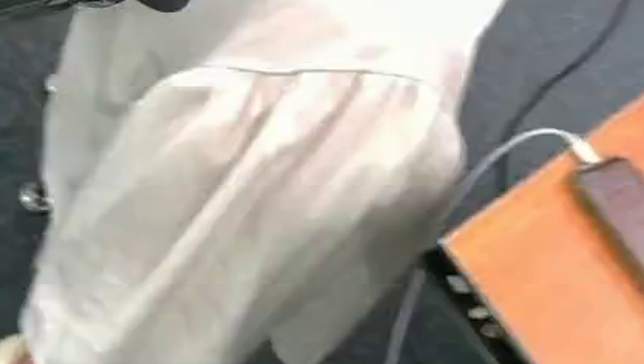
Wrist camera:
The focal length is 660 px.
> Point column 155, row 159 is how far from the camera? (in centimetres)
~42.4 cm
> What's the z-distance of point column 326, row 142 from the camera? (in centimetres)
~40.5 cm
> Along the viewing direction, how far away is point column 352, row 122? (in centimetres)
~40.5 cm
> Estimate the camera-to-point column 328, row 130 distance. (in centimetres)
~40.2 cm
